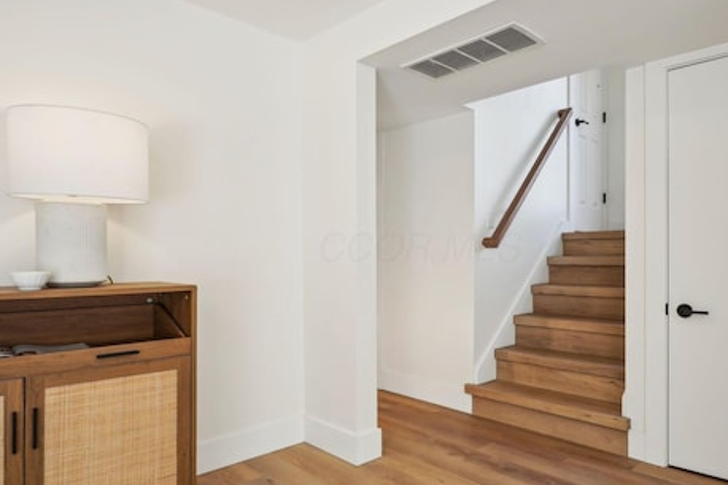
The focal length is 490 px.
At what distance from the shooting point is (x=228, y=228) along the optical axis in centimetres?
275

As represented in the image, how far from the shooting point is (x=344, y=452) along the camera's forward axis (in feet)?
8.92

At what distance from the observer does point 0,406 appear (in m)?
1.73

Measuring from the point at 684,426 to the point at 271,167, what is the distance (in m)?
2.63

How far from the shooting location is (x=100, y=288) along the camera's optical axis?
1913 millimetres

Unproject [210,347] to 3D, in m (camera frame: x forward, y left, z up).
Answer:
(2.68, 0.78, -0.55)

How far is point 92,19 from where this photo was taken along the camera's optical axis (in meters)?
2.37

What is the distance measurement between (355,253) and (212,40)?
1352 mm

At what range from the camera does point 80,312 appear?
7.27ft

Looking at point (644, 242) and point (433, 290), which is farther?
point (433, 290)

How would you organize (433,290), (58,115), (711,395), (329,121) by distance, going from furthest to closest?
(433,290) → (329,121) → (711,395) → (58,115)

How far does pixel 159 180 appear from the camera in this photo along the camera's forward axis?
254cm

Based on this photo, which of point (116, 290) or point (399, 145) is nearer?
point (116, 290)

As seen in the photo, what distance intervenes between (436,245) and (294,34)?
175 centimetres

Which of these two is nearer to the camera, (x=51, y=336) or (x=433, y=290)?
(x=51, y=336)

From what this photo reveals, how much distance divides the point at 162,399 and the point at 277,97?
1.75 metres

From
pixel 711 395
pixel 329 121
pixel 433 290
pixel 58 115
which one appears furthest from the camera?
pixel 433 290

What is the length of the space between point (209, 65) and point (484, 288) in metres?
2.26

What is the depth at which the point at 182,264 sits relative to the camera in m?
2.59

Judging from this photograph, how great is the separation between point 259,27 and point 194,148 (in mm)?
815

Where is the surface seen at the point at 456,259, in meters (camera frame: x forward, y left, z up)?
(3.58, -0.69, -0.13)

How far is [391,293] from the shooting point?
409 cm

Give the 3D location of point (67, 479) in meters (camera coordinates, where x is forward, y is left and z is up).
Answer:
(1.84, 1.02, -0.82)
